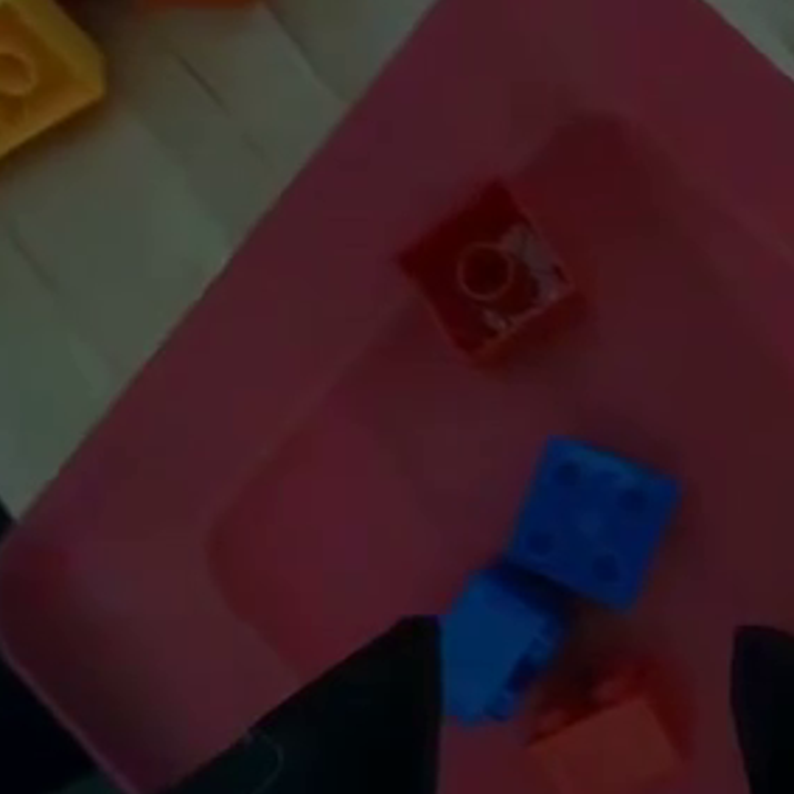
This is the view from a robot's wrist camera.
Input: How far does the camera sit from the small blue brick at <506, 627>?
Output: It's 0.204 m away.
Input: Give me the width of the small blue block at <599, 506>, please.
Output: My estimate is 0.031 m.
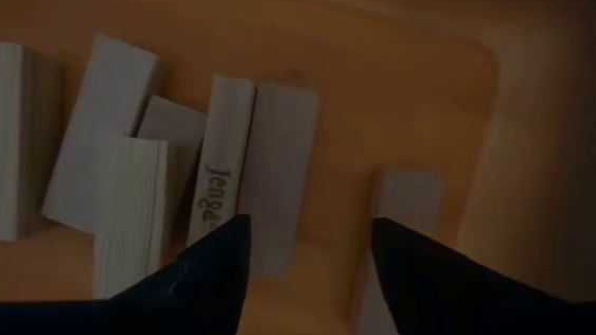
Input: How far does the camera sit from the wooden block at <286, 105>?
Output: It's 0.133 m away.
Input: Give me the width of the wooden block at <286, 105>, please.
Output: My estimate is 0.024 m.
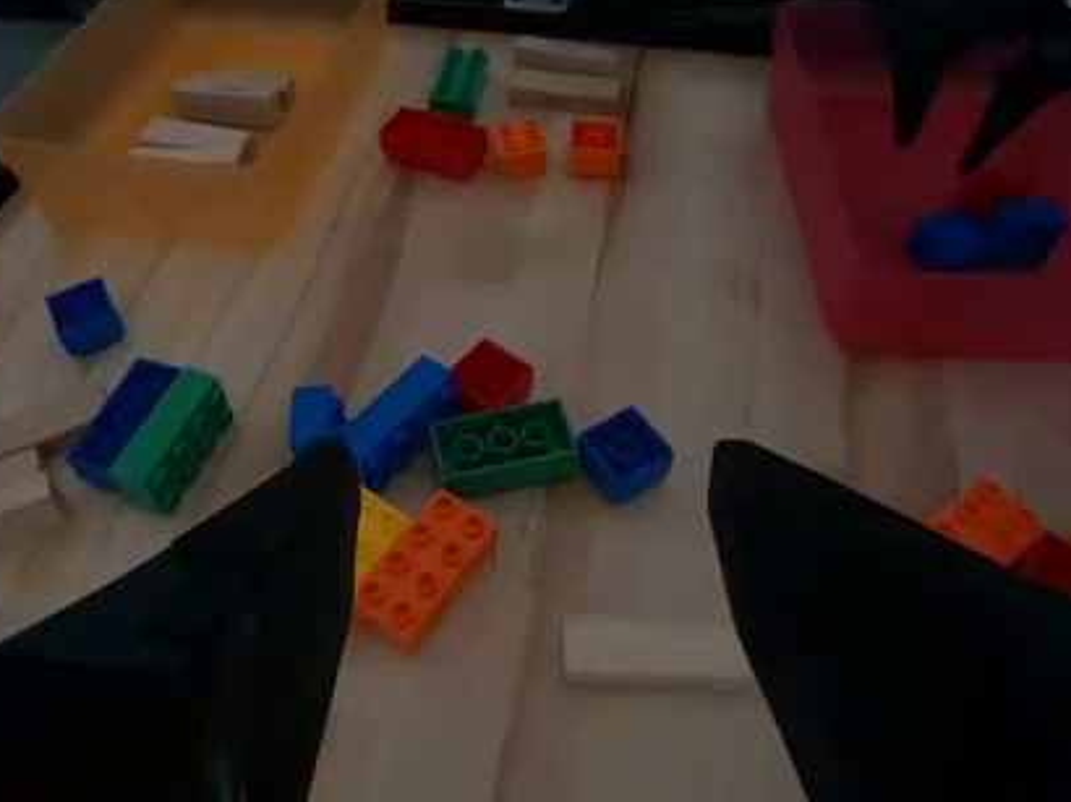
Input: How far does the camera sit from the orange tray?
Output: It's 0.676 m away.
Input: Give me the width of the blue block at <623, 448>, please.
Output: My estimate is 0.037 m.
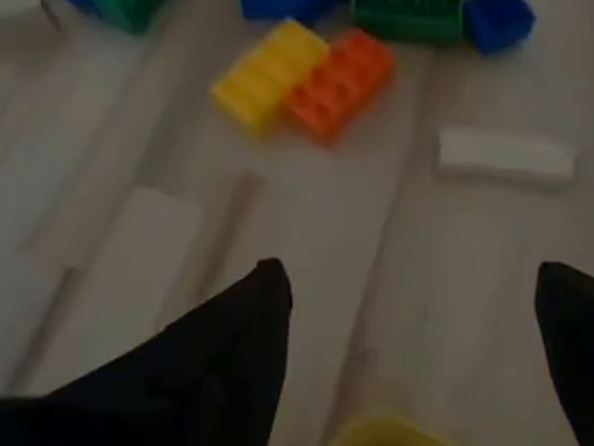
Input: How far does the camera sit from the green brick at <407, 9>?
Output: It's 0.325 m away.
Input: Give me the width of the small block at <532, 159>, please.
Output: My estimate is 0.024 m.
